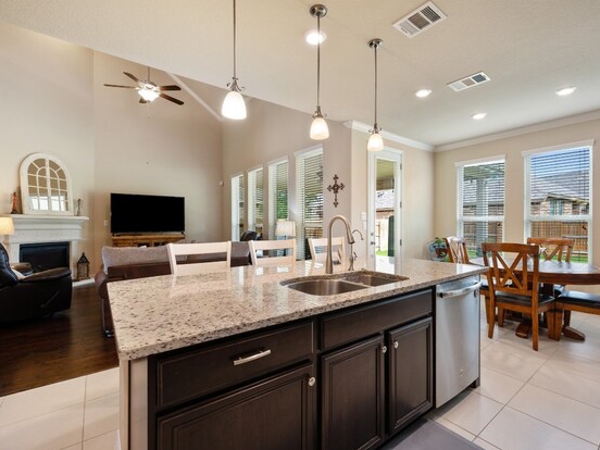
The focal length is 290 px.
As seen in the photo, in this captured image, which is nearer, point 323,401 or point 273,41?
point 323,401

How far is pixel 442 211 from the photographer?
552 centimetres

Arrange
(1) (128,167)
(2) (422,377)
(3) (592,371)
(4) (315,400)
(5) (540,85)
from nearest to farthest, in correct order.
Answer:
(4) (315,400) → (2) (422,377) → (3) (592,371) → (5) (540,85) → (1) (128,167)

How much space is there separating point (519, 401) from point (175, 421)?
2.32 meters

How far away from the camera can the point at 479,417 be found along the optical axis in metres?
1.85

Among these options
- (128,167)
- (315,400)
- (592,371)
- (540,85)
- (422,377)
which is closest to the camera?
(315,400)

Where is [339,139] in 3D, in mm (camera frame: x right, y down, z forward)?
(621, -1315, 4476)

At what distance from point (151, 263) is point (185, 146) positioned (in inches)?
226

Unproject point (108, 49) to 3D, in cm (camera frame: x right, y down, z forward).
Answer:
(-162, -149, 256)

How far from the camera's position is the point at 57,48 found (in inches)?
248

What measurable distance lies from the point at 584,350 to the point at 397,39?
3383mm

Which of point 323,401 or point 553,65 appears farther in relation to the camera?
point 553,65

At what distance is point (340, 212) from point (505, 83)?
250 centimetres

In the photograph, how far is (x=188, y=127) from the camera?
327 inches

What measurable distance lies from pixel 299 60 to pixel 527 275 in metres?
3.05

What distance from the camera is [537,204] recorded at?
4.33 meters

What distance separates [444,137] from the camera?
5.00 metres

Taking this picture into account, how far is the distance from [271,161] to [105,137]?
4.04 metres

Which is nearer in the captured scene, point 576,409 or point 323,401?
point 323,401

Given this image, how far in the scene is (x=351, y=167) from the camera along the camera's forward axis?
4.29 m

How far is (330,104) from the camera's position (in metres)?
3.69

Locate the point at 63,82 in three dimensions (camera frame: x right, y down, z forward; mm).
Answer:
(-4972, -3021, 6401)

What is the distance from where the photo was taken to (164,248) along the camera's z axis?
358cm
